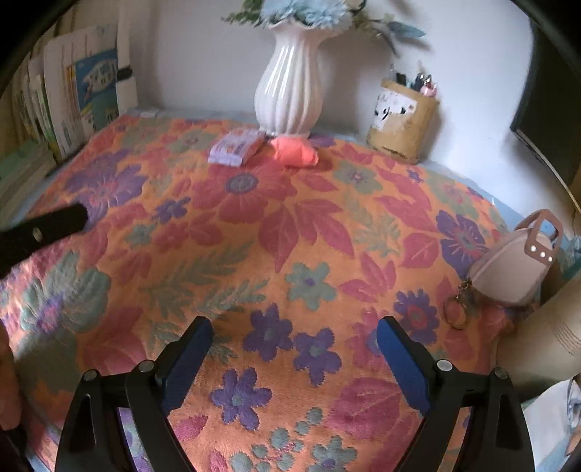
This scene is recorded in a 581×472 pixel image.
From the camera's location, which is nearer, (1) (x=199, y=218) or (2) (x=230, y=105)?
(1) (x=199, y=218)

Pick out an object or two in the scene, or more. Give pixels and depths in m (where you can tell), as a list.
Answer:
- vase (289, 84): 0.209 m
- beige purse (508, 272)

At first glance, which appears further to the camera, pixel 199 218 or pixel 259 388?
pixel 199 218

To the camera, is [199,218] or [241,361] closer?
[241,361]

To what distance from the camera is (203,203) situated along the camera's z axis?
179 millimetres

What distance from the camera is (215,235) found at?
159 mm

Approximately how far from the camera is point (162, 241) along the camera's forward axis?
0.487 feet

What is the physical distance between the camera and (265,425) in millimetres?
88

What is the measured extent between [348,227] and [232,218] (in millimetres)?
94

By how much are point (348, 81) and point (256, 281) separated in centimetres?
36.0

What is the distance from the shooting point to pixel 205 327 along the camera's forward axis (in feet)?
0.334

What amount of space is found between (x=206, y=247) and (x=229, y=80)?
1.192ft

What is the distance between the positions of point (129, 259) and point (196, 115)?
0.323m

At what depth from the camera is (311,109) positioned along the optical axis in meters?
0.240

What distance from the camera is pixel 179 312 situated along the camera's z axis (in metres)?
0.119

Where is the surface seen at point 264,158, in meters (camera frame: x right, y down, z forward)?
(-0.032, -0.114, 0.238)

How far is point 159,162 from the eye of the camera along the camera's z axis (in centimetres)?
21.6

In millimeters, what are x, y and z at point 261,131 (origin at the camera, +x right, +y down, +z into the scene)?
(-40, -157, 247)
